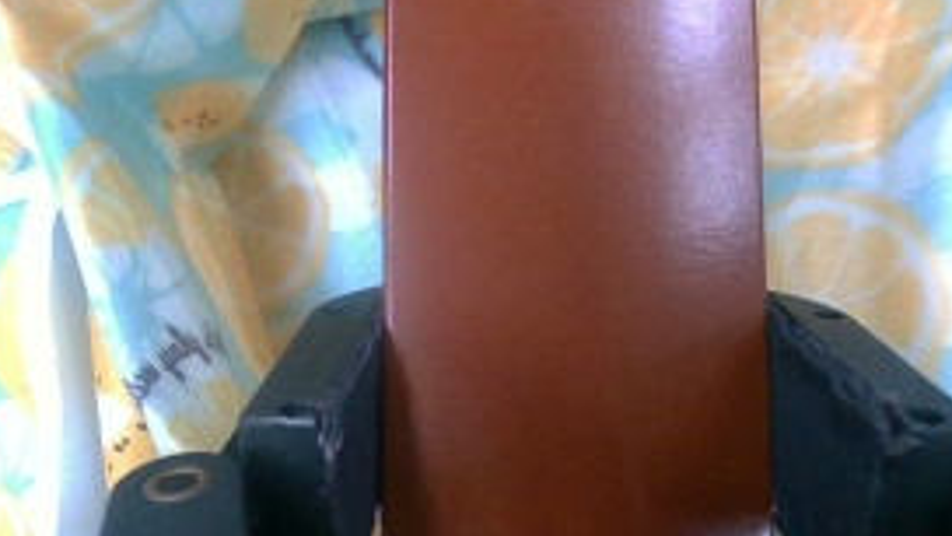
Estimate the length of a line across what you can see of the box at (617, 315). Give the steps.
Physical size ≈ 4.3 cm
Endpoints: (390, 315), (764, 315)
Size in the image = 764 - 390 = 374 px
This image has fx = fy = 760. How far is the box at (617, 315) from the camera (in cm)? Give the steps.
Depth = focal length · physical size / size in the image = 760 · 4.3 / 374 = 8.7 cm
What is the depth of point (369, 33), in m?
0.183
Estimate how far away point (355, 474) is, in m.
0.076
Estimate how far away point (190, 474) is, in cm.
6.5
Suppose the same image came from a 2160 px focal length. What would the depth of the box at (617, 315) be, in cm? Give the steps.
Depth = focal length · physical size / size in the image = 2160 · 4.3 / 374 = 24.8 cm
